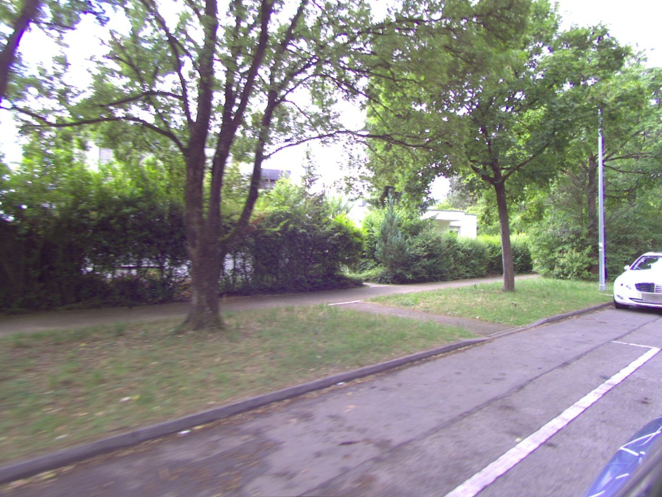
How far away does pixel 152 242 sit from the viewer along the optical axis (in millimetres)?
9905

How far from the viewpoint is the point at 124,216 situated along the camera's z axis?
9.47 m

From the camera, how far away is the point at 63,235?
8.57 meters

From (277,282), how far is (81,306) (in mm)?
5464

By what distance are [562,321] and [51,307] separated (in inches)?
426

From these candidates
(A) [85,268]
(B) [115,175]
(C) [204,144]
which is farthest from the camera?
(A) [85,268]

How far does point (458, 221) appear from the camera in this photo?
32632 millimetres

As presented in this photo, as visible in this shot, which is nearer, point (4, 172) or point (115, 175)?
point (4, 172)

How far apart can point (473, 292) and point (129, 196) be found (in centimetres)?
946

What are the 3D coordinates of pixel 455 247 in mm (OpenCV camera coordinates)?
(6035, -25, 20489)

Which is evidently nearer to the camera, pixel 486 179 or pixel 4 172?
pixel 4 172

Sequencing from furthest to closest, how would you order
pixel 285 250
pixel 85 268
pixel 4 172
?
1. pixel 285 250
2. pixel 85 268
3. pixel 4 172

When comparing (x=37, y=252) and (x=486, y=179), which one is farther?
(x=486, y=179)

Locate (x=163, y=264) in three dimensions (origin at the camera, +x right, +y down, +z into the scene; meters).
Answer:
(-4.18, 0.39, 10.01)

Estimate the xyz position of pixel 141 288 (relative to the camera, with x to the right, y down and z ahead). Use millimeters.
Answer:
(-4759, 977, 10073)

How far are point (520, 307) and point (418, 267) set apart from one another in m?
7.73

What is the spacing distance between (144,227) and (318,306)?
4574 millimetres

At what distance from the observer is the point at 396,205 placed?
63.8 ft

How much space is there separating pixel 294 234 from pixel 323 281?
2.10 metres

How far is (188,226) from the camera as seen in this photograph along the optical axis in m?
6.23

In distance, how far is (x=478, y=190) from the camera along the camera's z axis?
13.1m

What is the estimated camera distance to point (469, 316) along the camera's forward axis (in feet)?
30.0

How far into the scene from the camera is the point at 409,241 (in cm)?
1875
